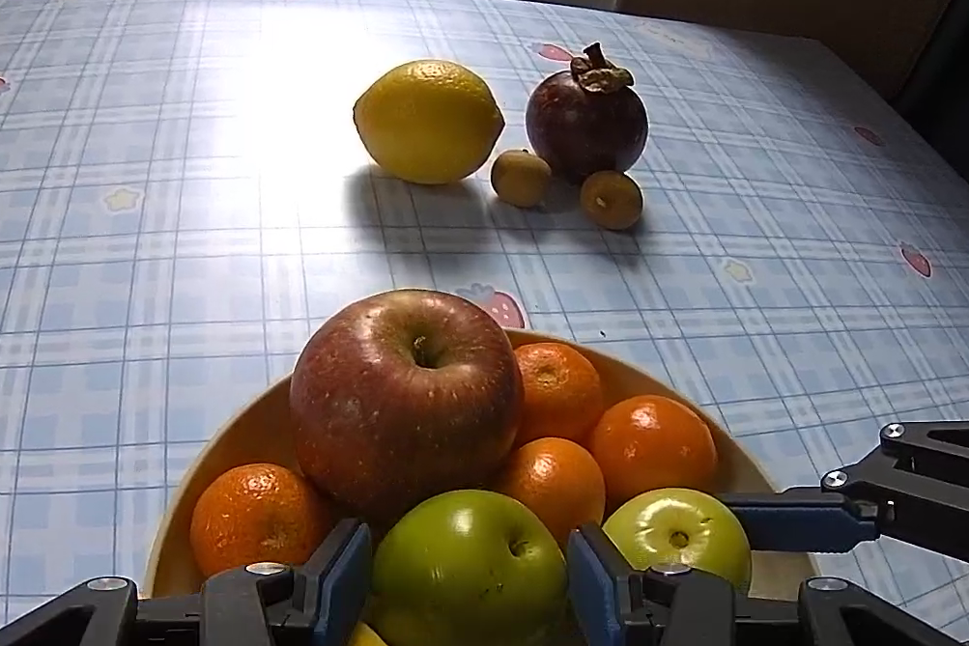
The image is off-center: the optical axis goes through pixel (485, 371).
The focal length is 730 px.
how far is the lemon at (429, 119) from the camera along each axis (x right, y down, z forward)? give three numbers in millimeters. (-15, -102, 284)
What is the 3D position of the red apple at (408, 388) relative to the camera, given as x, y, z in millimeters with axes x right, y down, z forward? (-14, 5, 171)
